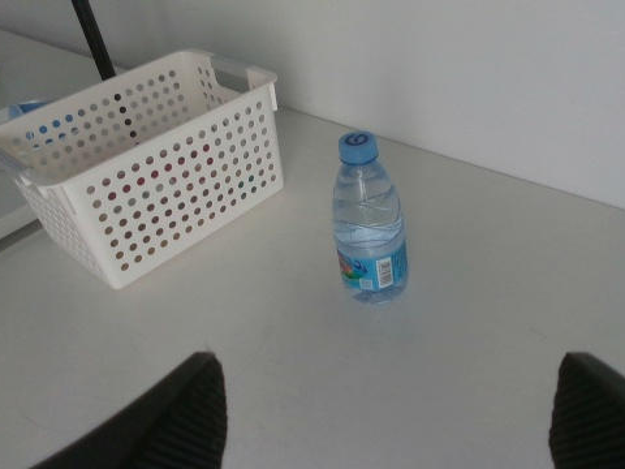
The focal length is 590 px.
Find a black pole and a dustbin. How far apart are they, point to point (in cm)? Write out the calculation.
Black pole: pixel (93, 41), depth ≈ 76.9 cm
Dustbin: pixel (139, 162), depth ≈ 54.5 cm
Gap in the image plane ≈ 23.3 cm
Depth gap = 76.9 - 54.5 = 22.4 cm
Distance = √(gap in the image plane² + depth gap²) = √(23.3² + 22.4²) = 32.3 cm
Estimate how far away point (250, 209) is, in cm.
72.6
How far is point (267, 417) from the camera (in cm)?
48.7
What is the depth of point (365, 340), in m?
0.540
